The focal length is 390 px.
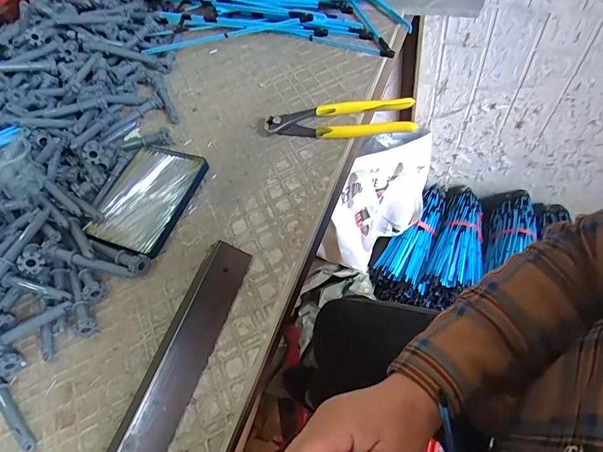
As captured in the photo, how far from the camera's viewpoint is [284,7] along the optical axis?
534mm

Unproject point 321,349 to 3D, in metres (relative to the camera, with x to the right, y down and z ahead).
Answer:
(0.034, 0.209, 0.663)

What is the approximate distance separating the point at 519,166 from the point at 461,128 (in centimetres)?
17.2

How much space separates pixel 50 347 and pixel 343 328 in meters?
0.379

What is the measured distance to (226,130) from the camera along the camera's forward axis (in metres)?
0.477

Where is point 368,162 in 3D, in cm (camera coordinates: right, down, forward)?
(12.9, -12.1, 75.0)

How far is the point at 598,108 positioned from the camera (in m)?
0.712

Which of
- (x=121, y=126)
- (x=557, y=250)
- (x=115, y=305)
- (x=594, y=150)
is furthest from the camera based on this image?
(x=594, y=150)

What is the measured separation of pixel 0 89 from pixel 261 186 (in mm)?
359

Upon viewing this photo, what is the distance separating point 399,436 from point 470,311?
0.368 ft

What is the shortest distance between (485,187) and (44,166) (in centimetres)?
96.1

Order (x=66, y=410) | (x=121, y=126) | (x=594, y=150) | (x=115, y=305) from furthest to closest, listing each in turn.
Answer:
1. (x=594, y=150)
2. (x=121, y=126)
3. (x=115, y=305)
4. (x=66, y=410)

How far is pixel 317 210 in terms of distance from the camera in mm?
397

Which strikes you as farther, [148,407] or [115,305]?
[115,305]

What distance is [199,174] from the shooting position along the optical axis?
0.448m

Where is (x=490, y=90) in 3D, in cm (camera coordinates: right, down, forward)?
(37.3, -26.6, 77.4)

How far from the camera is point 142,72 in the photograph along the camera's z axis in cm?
54.2

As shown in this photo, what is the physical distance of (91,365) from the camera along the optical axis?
359 millimetres

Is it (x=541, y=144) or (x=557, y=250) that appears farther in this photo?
(x=541, y=144)

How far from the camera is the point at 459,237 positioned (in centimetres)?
94.2

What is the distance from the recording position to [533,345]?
29.0 cm

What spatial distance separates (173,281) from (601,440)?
1.123ft

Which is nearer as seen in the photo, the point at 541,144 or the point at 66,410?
the point at 66,410
